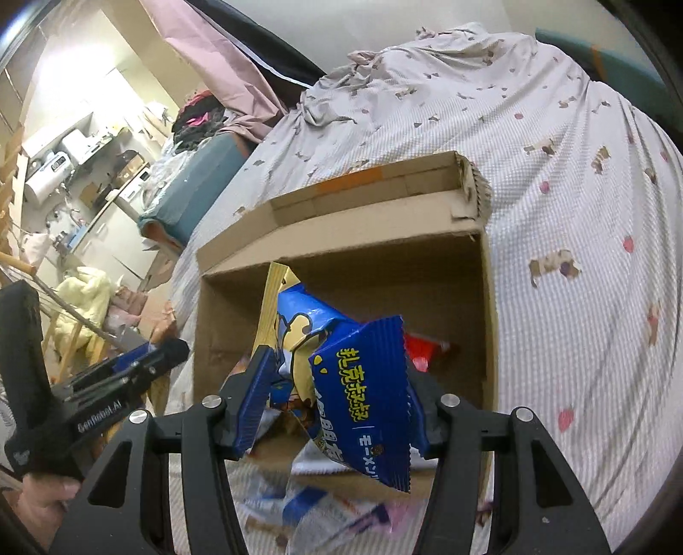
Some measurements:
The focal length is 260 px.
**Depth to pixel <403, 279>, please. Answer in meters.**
Pixel <403, 279> sits about 0.250 m away.

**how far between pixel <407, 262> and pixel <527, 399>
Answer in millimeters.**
roughly 179 mm

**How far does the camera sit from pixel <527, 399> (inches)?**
Around 7.0 in.

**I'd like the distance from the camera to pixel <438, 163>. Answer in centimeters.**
Estimated at 28.1 cm.

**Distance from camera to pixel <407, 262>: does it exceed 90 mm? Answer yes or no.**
yes

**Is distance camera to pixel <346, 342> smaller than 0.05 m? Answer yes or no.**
no

